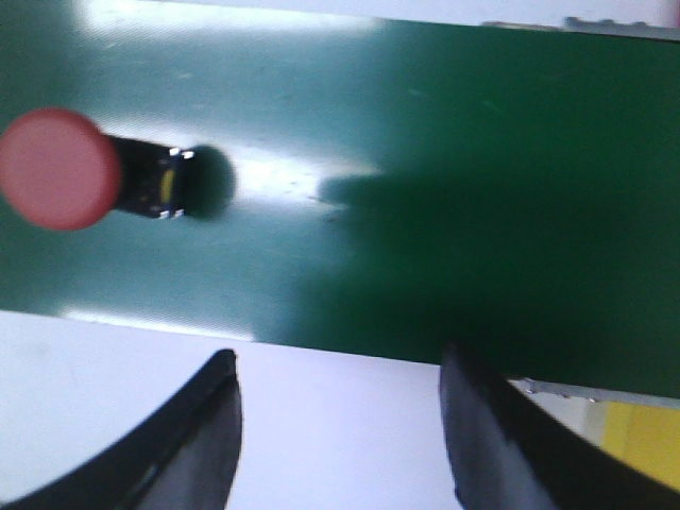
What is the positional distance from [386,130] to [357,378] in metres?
0.155

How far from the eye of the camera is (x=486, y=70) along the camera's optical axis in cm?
22.1

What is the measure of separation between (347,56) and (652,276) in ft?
0.527

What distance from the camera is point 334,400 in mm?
313

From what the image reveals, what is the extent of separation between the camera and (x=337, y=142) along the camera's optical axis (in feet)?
0.746

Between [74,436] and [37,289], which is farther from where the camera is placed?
[74,436]

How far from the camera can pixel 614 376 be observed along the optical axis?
0.230 meters

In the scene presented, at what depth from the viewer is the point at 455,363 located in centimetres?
10.1

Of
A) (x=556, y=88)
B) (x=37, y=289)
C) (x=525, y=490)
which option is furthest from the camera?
(x=37, y=289)

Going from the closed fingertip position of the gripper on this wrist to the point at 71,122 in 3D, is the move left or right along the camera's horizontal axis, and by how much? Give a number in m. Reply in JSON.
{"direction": "left", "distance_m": 0.088}

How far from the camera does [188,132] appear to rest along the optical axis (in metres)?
0.230

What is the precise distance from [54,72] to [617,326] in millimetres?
269

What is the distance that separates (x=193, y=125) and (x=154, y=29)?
0.044m

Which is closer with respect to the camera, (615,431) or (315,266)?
(315,266)

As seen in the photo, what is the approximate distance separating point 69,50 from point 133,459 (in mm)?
213

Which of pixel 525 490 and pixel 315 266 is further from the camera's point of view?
pixel 315 266

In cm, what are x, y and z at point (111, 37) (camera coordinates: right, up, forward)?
(-9.7, 8.8, 22.8)

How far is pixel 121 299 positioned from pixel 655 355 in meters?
0.237

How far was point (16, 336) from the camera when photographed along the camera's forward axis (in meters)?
0.319

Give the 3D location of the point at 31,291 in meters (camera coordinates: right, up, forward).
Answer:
(-0.140, -0.022, 0.242)

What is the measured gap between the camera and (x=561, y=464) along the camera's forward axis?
69 millimetres

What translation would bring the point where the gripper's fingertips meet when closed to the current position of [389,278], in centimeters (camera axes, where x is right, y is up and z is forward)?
(2.0, 1.6, 11.5)

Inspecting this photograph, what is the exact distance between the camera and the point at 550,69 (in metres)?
0.220

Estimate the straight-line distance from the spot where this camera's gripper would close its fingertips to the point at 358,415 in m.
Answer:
0.209

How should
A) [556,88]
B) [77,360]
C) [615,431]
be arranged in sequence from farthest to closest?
[77,360], [615,431], [556,88]

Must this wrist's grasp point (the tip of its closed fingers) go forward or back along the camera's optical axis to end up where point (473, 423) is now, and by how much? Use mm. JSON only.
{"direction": "back", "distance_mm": 24}

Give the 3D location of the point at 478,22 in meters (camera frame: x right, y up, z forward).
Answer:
(0.077, 0.120, 0.287)
